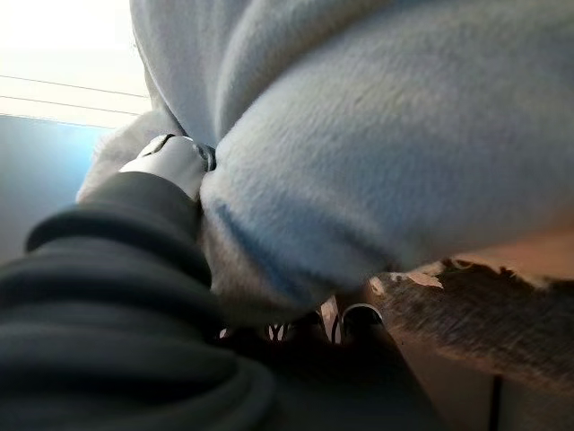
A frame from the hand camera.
depth difference (pixel <126, 73> farther than pixel <79, 130>) ... 30.4 inches
estimated 3D distance, pixel <79, 130> to pixel <126, 73> ... 37.0 inches
